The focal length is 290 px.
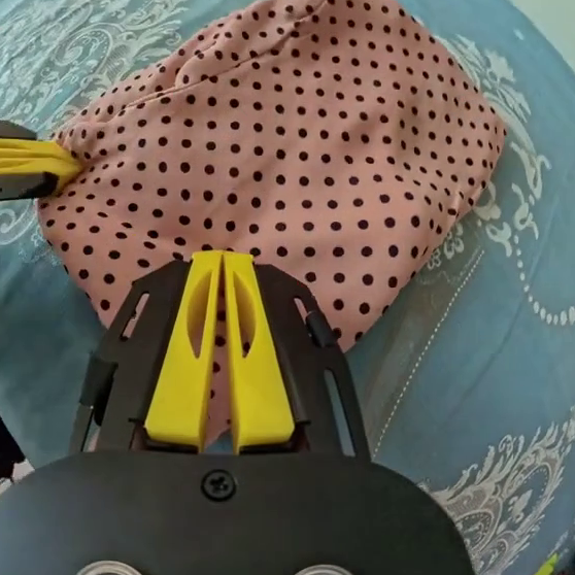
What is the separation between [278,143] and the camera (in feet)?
0.68

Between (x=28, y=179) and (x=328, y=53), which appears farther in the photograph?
(x=328, y=53)

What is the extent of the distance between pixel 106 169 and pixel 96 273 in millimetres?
87

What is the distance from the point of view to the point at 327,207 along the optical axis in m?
0.21

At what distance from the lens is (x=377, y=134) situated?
220mm

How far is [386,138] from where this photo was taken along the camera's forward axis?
0.22 m

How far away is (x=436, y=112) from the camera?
23.0 centimetres

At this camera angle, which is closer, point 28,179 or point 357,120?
point 28,179

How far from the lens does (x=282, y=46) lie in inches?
7.89

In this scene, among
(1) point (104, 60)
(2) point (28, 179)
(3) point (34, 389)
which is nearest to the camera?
(2) point (28, 179)

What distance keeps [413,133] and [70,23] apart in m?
0.47

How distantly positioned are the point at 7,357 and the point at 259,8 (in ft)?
1.30

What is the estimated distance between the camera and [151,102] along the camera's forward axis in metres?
0.18

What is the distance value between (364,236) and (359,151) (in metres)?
0.07

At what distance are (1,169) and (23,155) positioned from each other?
22 millimetres

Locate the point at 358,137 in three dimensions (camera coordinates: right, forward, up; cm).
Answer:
(6.3, 21.8, 12.0)

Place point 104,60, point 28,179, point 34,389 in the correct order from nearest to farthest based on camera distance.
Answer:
point 28,179
point 34,389
point 104,60

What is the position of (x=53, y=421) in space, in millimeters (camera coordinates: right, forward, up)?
(-190, 177, -122)

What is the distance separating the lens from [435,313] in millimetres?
237

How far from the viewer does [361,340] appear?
0.751 ft

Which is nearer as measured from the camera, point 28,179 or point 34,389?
point 28,179

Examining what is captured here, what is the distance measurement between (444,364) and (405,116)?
21.6 centimetres

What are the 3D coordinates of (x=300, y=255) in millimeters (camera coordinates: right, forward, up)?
(9, 204, 23)
